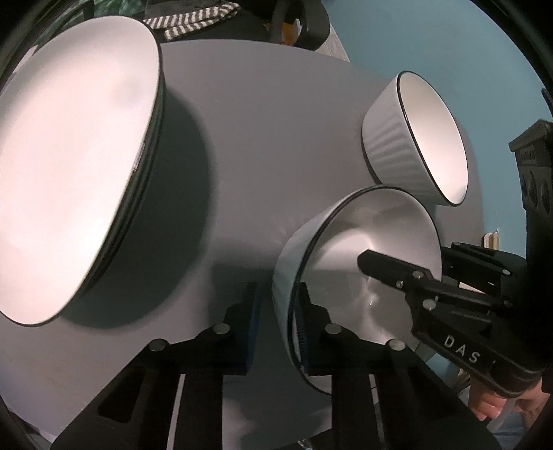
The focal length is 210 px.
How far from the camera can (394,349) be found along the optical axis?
2.40 inches

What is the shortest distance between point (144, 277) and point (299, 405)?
0.170 metres

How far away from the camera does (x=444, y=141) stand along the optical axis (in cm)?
14.4

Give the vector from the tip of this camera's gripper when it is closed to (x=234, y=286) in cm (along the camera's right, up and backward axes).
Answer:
(-2.6, 0.1, -0.1)

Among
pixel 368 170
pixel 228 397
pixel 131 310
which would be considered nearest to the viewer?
pixel 131 310

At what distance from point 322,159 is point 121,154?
5.46 inches

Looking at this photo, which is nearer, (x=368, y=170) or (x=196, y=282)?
(x=196, y=282)

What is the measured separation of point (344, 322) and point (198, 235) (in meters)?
0.122

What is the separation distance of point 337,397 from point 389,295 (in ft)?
0.380

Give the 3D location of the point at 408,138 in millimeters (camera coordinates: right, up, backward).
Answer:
(84, 60, -105)

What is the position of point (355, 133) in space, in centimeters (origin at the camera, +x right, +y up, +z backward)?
(7.1, 8.9, -16.4)

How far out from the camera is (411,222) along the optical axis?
0.123 meters

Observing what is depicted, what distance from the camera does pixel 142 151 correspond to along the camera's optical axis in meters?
0.065

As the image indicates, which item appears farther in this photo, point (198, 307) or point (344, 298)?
point (344, 298)

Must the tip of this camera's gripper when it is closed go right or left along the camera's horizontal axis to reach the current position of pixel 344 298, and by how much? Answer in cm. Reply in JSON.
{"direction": "right", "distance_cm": 5.3}

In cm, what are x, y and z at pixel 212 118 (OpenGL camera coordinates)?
(-4.2, 7.6, -12.3)

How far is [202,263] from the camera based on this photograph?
4.88 inches

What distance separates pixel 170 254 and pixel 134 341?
0.069 metres

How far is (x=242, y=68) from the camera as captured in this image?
0.128 metres

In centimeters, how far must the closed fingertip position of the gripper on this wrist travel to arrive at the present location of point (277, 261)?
1.9

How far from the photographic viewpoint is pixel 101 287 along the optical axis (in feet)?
0.327

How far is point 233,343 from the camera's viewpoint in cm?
7.0

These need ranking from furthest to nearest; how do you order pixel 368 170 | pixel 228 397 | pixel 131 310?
pixel 368 170 → pixel 228 397 → pixel 131 310

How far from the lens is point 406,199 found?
11.1cm

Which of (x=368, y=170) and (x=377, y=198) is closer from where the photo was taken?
(x=377, y=198)

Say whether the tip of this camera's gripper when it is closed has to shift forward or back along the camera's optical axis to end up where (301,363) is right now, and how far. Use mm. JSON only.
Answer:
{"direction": "back", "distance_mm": 64}

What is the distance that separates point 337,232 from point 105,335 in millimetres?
182
